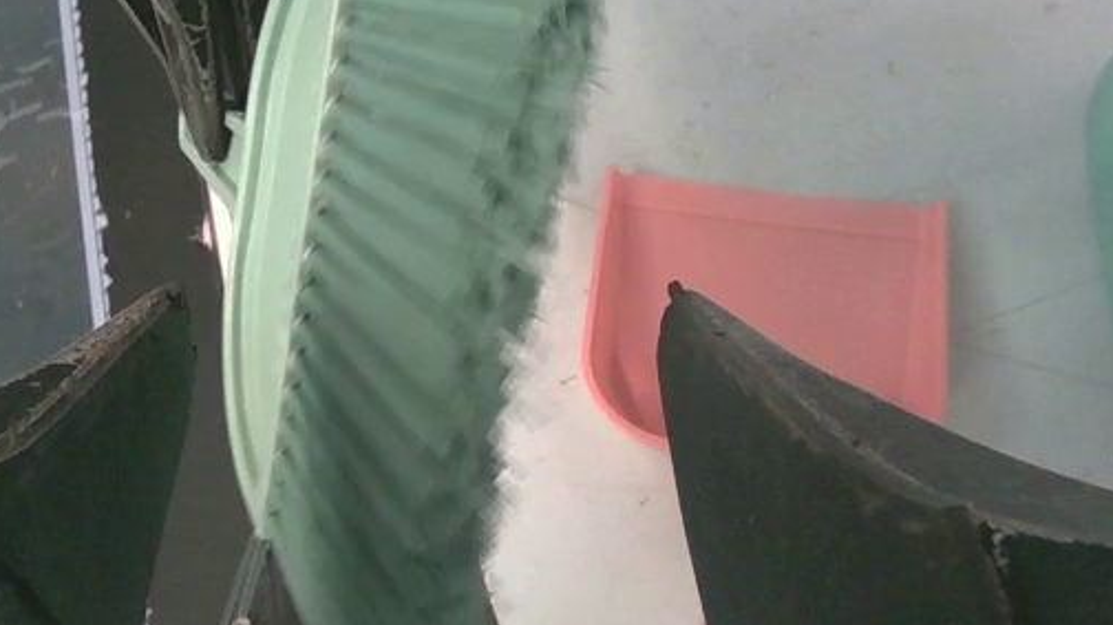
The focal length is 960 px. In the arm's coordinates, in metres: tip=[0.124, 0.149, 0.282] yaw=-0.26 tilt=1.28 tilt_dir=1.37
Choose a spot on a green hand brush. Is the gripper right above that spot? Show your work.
Green hand brush: pixel (385, 179)
Where the gripper would land: (426, 309)
Offset right in the image ≈ -0.003 m
Offset up in the image ≈ 0.017 m
Image right, in the arm's axes = (cos(yaw), sin(yaw)) = (cos(-0.26), sin(-0.26)) = (0.966, -0.257)
Image up, in the arm's axes = (-sin(yaw), cos(yaw)) = (0.257, 0.966)
Move = offset right × image right + offset up × image up = -0.003 × (0.966, -0.257) + 0.017 × (0.257, 0.966) = (0.001, 0.017) m
Goal = tip + move = (0.124, 0.149) + (0.001, 0.017) = (0.125, 0.166) m
Length of the move = √(0.001² + 0.017²) = 0.017 m
Lined up (within 0.02 m)? 0.017 < 0.02, so yes
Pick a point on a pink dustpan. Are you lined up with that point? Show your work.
Pink dustpan: pixel (822, 266)
Where the gripper would land: (426, 309)
Offset right in the image ≈ 0.114 m
Offset up in the image ≈ 0.087 m
Image right, in the arm's axes = (cos(yaw), sin(yaw)) = (cos(-0.26), sin(-0.26)) = (0.966, -0.257)
Image up, in the arm's axes = (-sin(yaw), cos(yaw)) = (0.257, 0.966)
Move = offset right × image right + offset up × image up = 0.114 × (0.966, -0.257) + 0.087 × (0.257, 0.966) = (0.132, 0.055) m
Goal = tip + move = (0.124, 0.149) + (0.132, 0.055) = (0.256, 0.204) m
Length of the move = √(0.132² + 0.055²) = 0.143 m
Lined up (within 0.02 m)? 0.143 ≥ 0.02, so no
